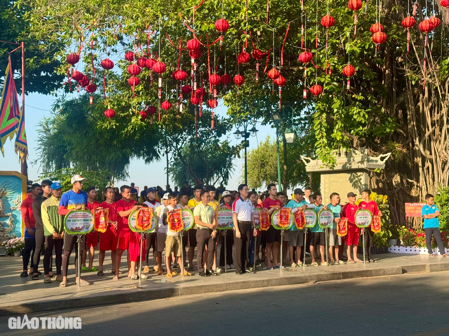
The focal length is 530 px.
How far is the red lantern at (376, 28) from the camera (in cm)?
1242.2
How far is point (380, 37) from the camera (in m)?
12.141
